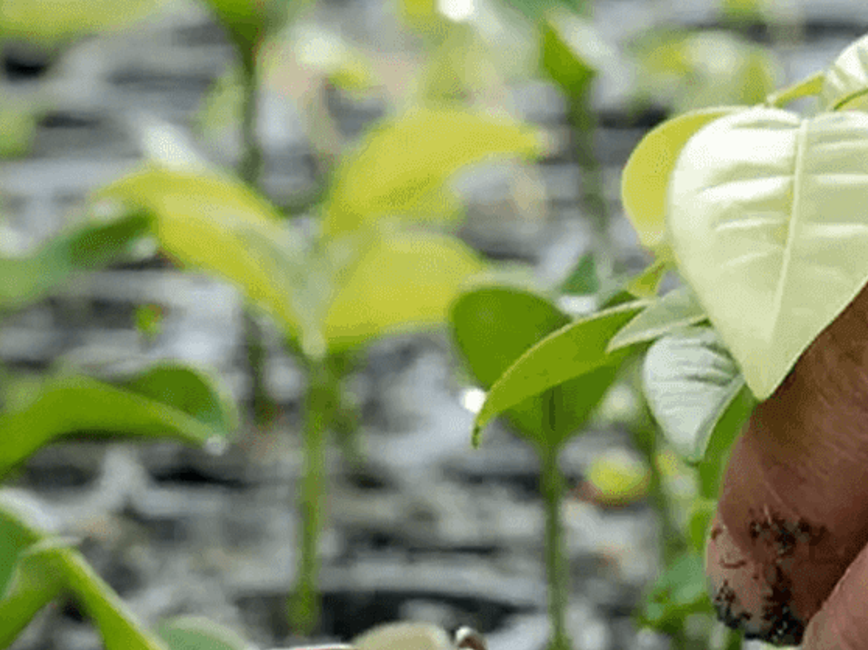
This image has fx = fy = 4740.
am i right that the tree seedling at pixel column 335, row 268 is further from camera than pixel column 388, row 579
True or false?
False.
what is distance of pixel column 210, row 227 to the camera
In centimetres, please.
Around 85.3 cm.
i need the depth for pixel column 344, row 271
In centimetres, please.
Around 86.6 cm.
Tell me the distance from the viewpoint to pixel column 842, row 372. In centimetres, please.
Around 56.0 cm.
Distance, the tree seedling at pixel column 335, row 268 to pixel column 344, row 271, in centimetres?
Around 0.8 cm.
